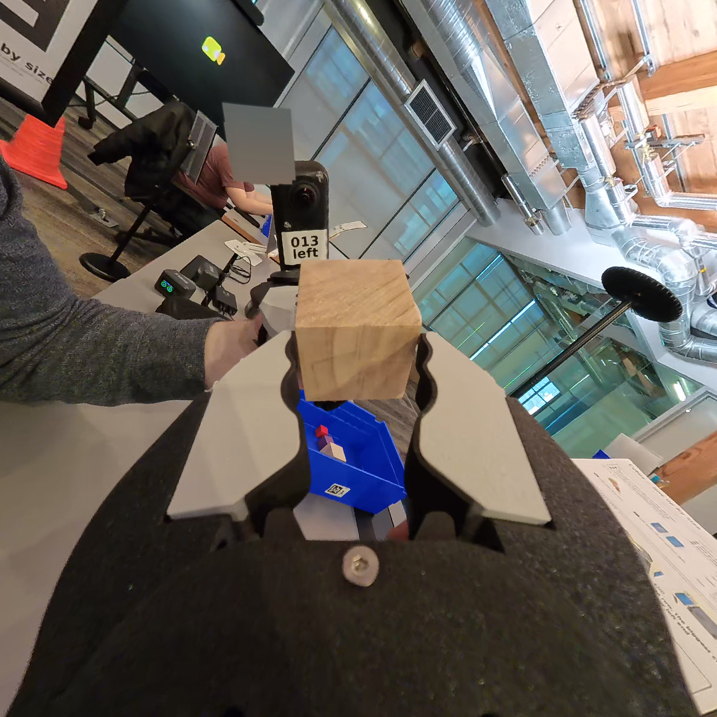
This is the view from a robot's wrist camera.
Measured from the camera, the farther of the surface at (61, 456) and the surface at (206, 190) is the surface at (206, 190).
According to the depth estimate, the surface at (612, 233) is 2.91 m from the camera.
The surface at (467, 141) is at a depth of 4.08 m.
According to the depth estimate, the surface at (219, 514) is 0.06 m from the camera.
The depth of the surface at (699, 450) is 1.92 m.
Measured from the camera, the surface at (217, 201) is 2.02 m away.
